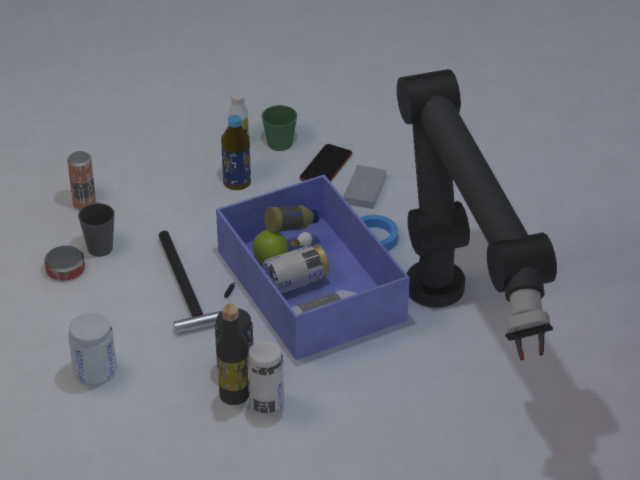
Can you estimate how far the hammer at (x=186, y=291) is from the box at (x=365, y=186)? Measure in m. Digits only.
0.52

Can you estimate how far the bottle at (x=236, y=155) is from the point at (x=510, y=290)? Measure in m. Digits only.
0.91

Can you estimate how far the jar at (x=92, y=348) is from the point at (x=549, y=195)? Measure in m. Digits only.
1.14

